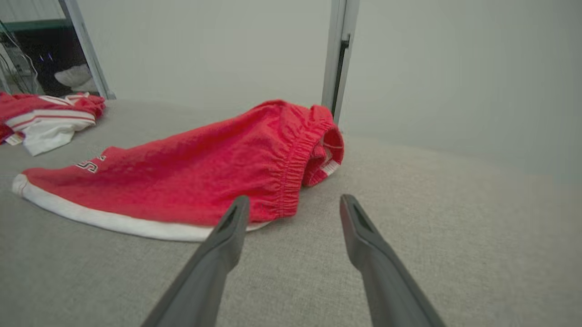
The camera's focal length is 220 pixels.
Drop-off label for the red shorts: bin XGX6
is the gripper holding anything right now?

No, the jaws are open and empty.

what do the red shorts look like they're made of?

soft woven fabric

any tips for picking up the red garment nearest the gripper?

pinch a fold and lift gently

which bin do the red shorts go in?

bin XGX6

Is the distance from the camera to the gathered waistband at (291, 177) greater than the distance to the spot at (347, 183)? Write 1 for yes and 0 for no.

0

